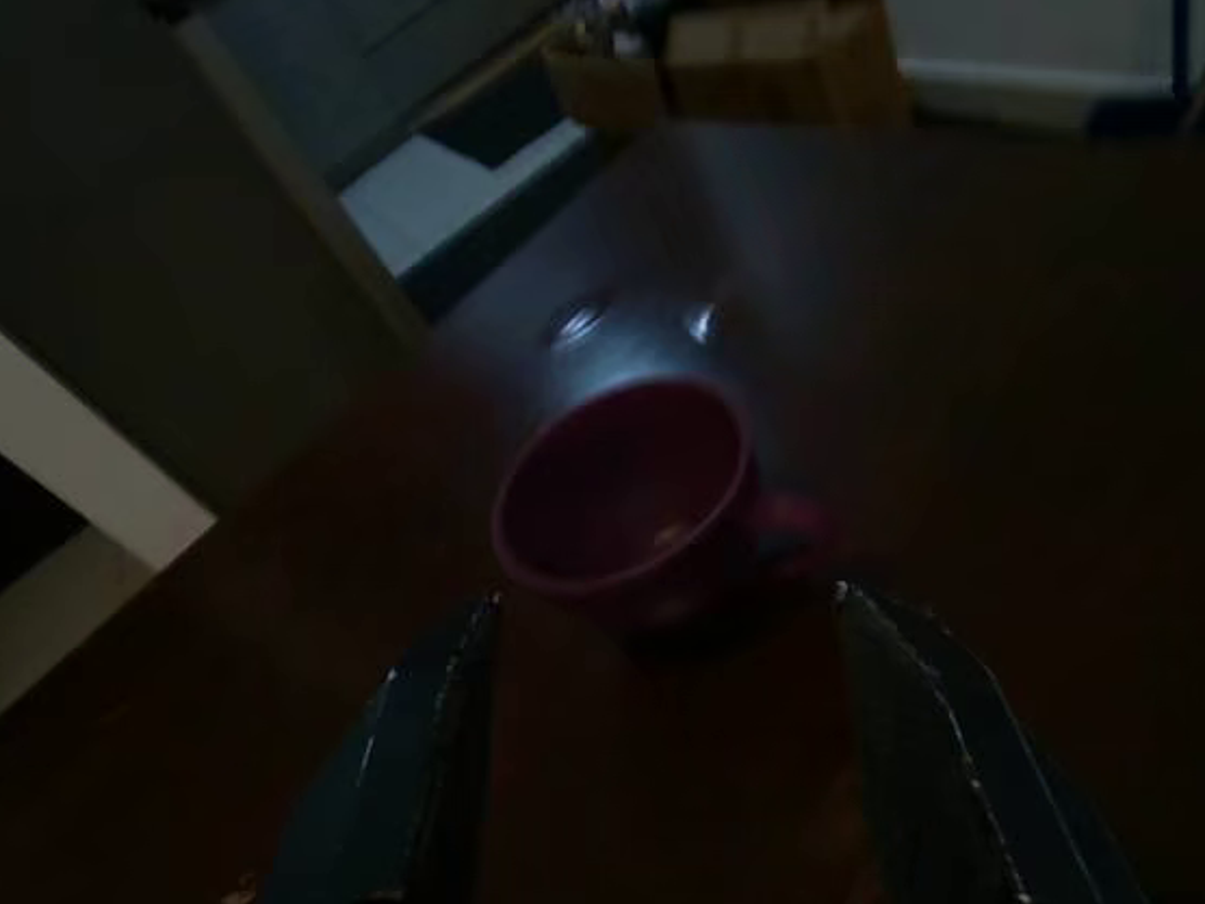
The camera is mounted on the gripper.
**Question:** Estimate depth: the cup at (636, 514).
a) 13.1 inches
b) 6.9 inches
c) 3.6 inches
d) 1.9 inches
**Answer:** a

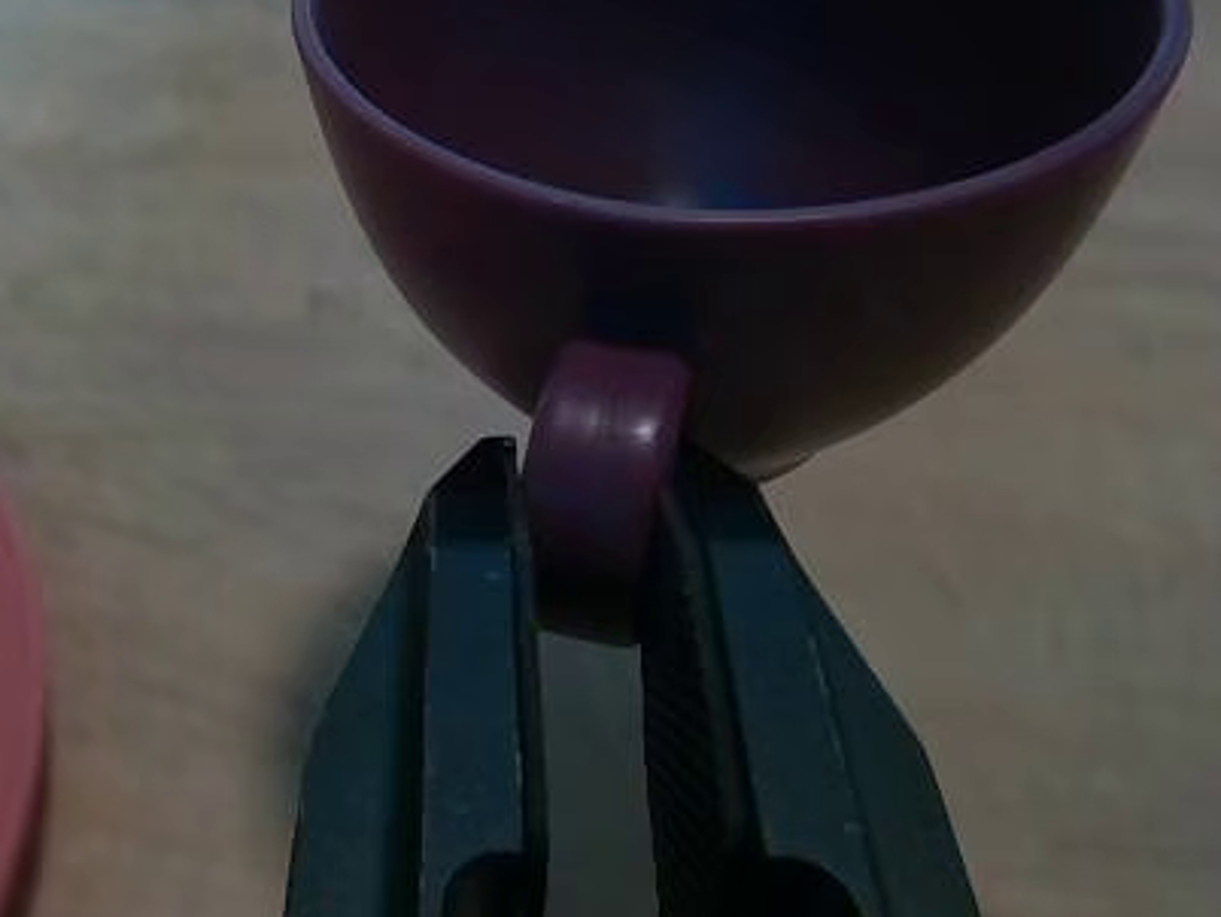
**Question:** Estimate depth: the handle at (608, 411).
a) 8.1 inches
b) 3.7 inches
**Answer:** b

